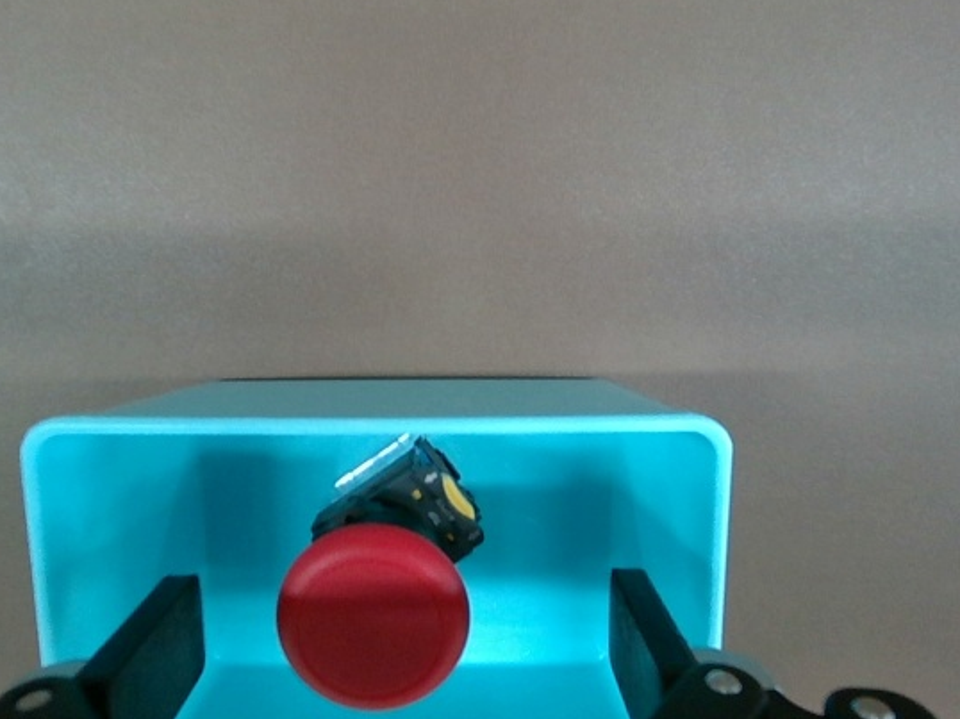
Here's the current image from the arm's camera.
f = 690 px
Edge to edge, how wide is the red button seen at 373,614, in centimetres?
4.0
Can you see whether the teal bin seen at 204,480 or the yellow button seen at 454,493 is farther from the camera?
teal bin
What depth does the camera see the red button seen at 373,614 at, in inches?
5.7
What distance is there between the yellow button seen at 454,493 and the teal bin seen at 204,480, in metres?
0.089
